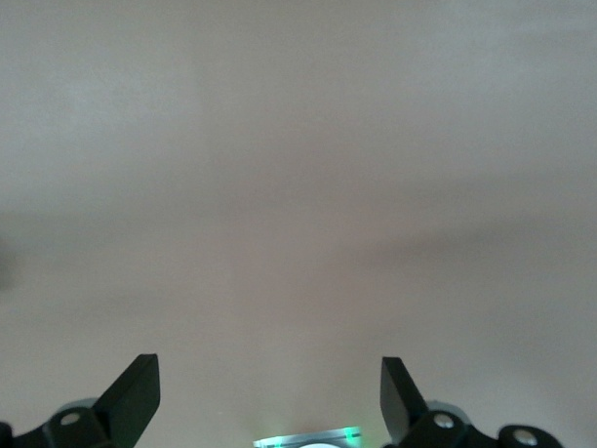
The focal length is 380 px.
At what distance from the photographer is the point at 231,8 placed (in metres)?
0.500

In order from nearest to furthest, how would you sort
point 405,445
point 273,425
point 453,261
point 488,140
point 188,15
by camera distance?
point 405,445
point 188,15
point 488,140
point 453,261
point 273,425

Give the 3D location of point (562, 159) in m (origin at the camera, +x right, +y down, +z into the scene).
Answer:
(0.403, -0.098, 0.572)

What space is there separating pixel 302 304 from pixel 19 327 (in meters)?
0.463

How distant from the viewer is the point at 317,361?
0.649m

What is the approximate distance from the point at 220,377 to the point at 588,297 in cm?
64.6

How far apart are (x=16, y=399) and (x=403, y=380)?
77.8cm

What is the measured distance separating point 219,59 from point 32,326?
51.9 cm

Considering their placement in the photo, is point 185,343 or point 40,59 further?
point 185,343

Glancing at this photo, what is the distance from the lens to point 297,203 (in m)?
0.573

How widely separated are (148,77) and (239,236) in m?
0.257

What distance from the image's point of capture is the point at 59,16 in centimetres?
49.4

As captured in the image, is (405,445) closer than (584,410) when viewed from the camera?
Yes

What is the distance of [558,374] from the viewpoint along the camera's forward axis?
0.676 metres

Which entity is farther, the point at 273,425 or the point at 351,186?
the point at 273,425

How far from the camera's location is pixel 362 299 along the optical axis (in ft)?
2.034

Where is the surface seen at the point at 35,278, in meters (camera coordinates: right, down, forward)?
(-0.414, 0.086, 0.588)

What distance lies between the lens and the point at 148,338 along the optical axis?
62.3 centimetres

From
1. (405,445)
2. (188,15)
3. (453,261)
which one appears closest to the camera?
(405,445)

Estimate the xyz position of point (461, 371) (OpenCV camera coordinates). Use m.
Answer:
(0.292, 0.263, 0.666)

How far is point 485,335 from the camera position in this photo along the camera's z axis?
648mm

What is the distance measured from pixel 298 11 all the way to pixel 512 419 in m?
0.791

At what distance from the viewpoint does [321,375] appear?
656 mm
